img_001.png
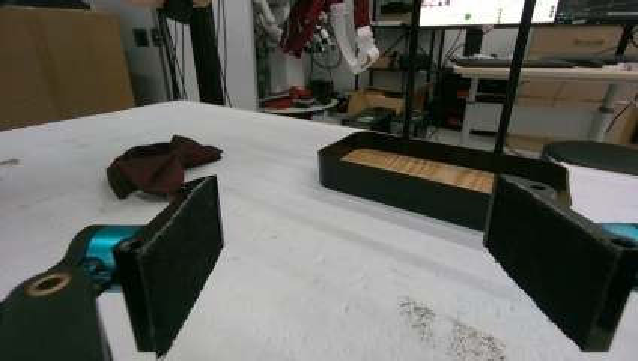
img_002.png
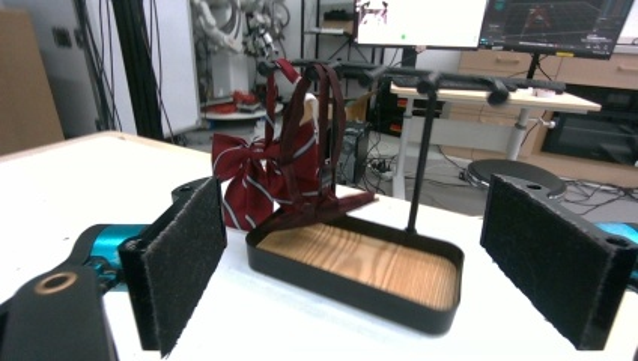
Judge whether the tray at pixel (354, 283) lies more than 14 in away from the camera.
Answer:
No
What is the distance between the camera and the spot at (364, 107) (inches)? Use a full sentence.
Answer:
From the lens, the spot at (364, 107) is about 106.6 in away.
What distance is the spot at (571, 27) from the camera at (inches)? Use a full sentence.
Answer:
The distance from the camera to the spot at (571, 27) comes out to 53.5 in.
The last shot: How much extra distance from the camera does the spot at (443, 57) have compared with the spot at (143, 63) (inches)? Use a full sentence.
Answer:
The front-to-back separation from the spot at (143, 63) back to the spot at (443, 57) is 46.8 in.
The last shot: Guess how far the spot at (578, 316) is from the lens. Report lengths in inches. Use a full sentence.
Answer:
The distance from the camera to the spot at (578, 316) is 2.6 in.
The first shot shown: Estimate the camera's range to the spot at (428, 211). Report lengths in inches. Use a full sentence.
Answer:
The camera sees the spot at (428, 211) at a depth of 10.1 in.
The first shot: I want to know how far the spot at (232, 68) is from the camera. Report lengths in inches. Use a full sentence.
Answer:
Looking through the camera, the spot at (232, 68) is about 91.4 in away.
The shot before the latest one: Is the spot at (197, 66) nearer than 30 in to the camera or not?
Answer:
No
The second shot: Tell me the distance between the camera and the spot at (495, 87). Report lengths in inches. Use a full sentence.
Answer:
From the lens, the spot at (495, 87) is about 9.2 in away.
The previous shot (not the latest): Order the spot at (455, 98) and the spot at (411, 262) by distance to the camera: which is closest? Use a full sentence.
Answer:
Of the spot at (455, 98) and the spot at (411, 262), the shallower in depth is the spot at (411, 262).
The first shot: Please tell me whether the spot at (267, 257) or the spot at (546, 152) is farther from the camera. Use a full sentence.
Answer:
Between the spot at (267, 257) and the spot at (546, 152), the object deeper in the scene is the spot at (546, 152).
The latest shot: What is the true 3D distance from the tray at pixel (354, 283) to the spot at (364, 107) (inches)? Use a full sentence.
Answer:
In the real scene, the tray at pixel (354, 283) and the spot at (364, 107) are separated by 100.8 in, point to point.
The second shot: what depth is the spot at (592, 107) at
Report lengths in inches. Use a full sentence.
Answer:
The distance between the lens and the spot at (592, 107) is 46.9 in.
